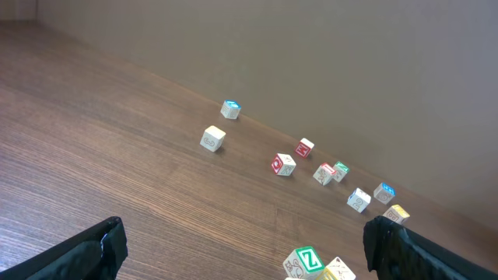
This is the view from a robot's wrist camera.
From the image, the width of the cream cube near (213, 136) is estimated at 32mm.
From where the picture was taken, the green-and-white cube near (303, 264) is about 282mm away.
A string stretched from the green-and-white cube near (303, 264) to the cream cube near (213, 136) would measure 241mm.
